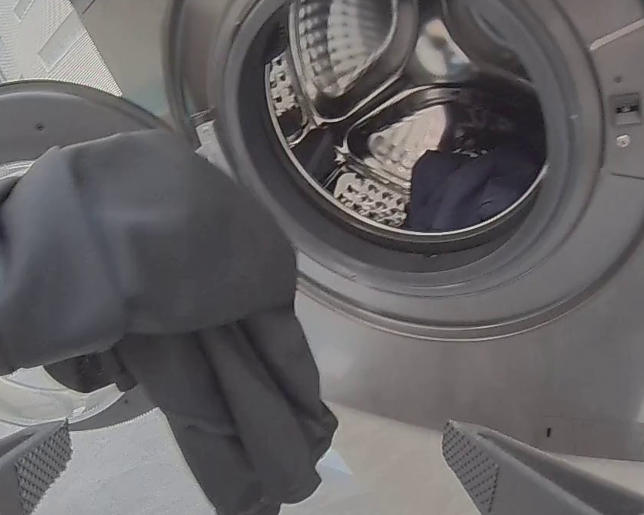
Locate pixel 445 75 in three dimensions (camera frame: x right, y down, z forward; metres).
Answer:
(0.181, -0.252, 0.530)

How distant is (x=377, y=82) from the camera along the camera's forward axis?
58.4 cm

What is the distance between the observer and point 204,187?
0.193 m

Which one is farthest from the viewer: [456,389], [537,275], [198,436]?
[456,389]

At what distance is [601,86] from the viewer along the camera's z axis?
226 millimetres

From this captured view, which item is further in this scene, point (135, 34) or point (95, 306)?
point (135, 34)

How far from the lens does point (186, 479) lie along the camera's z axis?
66.5 centimetres

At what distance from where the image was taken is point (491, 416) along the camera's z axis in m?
0.503

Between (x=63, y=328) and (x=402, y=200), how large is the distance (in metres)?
0.621

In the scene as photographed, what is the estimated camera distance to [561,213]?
0.970 feet

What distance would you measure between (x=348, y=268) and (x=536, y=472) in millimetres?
382

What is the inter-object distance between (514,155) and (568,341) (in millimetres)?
217

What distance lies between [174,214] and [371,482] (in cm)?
55.1

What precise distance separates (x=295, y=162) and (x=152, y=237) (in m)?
0.335

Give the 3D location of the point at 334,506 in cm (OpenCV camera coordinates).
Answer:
(2.9, 37.2, 55.4)

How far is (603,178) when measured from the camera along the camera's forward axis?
0.264 meters

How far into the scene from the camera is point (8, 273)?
0.413ft

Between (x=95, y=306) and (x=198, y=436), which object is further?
(x=198, y=436)

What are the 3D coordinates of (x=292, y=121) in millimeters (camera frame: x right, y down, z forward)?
(-48, -241, 685)

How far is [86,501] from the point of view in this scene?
26.24 inches

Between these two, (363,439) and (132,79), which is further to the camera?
(363,439)

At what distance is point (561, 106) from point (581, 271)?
0.483 feet

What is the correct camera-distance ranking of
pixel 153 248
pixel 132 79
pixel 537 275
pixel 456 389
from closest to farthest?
pixel 153 248
pixel 537 275
pixel 132 79
pixel 456 389
